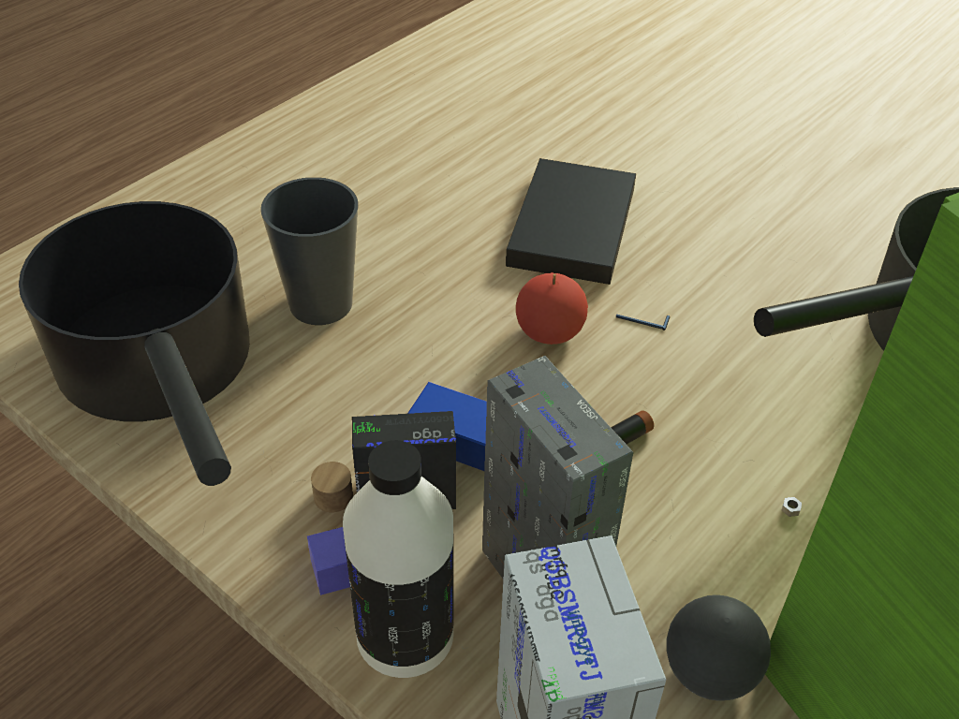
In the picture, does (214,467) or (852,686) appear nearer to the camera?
(852,686)

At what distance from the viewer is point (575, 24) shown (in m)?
1.353

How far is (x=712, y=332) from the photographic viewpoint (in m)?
0.971

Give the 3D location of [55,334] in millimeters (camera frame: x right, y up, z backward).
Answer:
(-320, 19, -827)

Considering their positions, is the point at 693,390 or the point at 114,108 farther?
the point at 114,108

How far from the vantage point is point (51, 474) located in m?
1.822

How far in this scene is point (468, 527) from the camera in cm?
81.8

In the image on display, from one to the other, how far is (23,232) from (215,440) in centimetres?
175.2

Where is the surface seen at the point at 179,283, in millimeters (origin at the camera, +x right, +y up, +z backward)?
(-272, 69, -994)

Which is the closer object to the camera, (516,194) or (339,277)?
(339,277)

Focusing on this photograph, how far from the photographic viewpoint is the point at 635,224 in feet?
3.535

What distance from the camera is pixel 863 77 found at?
4.192 feet

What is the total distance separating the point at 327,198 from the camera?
0.946 meters

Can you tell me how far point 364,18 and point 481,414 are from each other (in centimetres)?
229.1

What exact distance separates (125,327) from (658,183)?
0.542 metres

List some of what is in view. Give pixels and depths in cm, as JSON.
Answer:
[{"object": "bottle", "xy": [400, 564], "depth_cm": 63.8}, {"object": "cube", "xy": [329, 560], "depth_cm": 75.9}]

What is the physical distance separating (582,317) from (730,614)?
31.6 cm

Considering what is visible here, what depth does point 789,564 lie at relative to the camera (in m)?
0.800
